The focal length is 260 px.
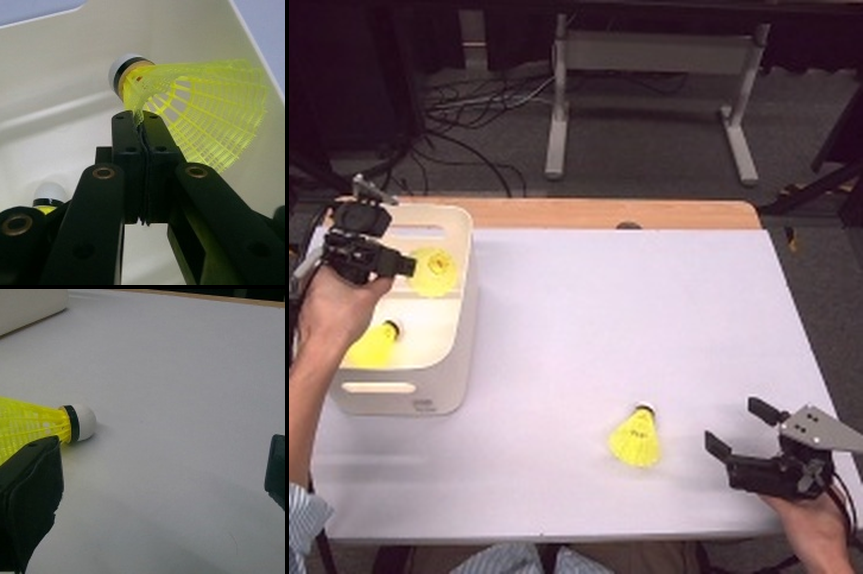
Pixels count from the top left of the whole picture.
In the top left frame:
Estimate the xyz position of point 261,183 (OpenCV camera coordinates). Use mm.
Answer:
(121, 42, 276)

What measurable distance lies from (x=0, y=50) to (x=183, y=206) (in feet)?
0.572

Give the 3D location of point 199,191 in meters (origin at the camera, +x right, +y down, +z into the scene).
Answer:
(0.015, 0.013, 0.072)

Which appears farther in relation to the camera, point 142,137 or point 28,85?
point 28,85

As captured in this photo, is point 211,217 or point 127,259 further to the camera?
point 127,259

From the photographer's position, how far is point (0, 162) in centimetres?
21.7

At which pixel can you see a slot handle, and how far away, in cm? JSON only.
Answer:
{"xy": [20, 12], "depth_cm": 25.6}

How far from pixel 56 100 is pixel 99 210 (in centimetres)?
19.9

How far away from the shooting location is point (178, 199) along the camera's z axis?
0.079 m

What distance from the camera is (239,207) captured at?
0.067 meters

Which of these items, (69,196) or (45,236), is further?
(69,196)

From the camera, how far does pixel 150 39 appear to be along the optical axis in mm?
202

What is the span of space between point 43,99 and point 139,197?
18.2 centimetres

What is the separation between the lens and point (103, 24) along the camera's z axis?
193mm

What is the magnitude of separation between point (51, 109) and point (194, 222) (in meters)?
0.204

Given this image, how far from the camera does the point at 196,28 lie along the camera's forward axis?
0.158 meters

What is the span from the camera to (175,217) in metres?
0.086

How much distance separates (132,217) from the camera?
92 millimetres

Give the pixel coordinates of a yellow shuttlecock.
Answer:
(197, 112)
